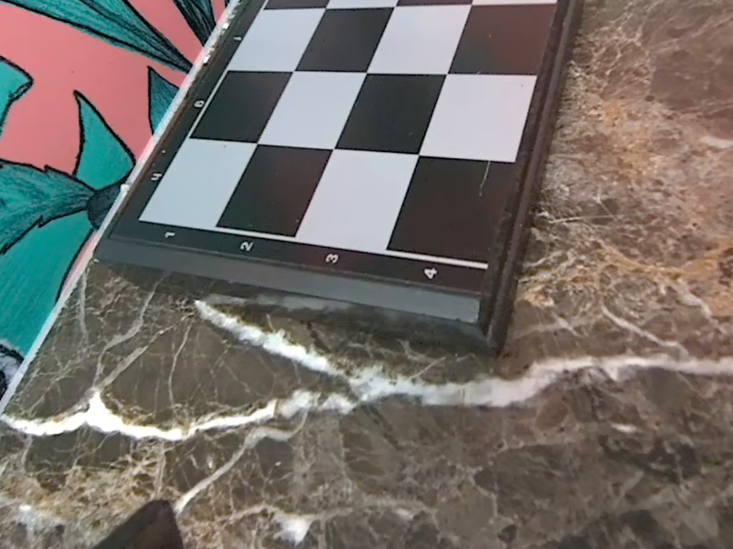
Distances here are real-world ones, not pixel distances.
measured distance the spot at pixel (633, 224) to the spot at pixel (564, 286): 2.9 cm
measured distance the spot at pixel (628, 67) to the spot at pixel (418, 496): 15.2 cm
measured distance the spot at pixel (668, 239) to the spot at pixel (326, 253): 10.3 cm
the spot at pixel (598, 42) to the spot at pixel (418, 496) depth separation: 4.1 cm
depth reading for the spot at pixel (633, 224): 18.2 cm
